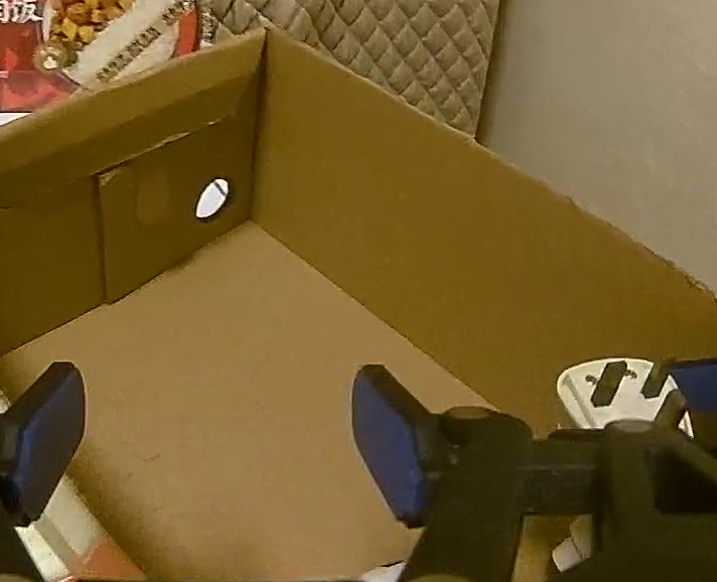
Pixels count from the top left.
Along the optical axis, the surface at (690, 10) lies beyond the surface at (332, 65) by 0.36 meters.
In camera coordinates, the surface at (324, 574) has a depth of 0.31 meters.
The surface at (134, 109) sits 0.32 meters from the camera.
The vector from the surface at (332, 65) to the surface at (690, 10) has a length of 0.55 meters.
The range from the camera to the surface at (584, 28) is 0.82 meters.
Looking at the surface at (467, 496) and the surface at (294, 473), the one further back is the surface at (294, 473).
